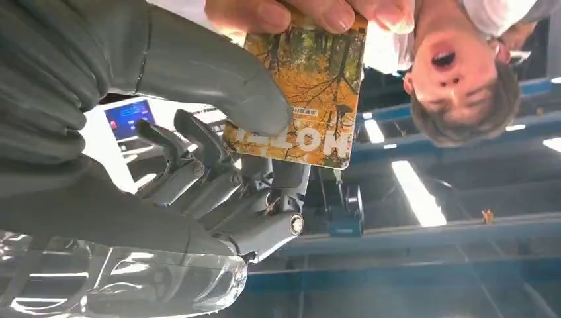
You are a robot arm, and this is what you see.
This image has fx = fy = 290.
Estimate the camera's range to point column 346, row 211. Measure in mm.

Close to 2275 mm.

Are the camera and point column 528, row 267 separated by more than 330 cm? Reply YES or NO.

NO.

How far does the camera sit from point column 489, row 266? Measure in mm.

About 1855 mm.

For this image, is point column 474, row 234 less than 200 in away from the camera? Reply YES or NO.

YES.

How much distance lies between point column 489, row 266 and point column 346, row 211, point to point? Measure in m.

Just about 0.987 m.

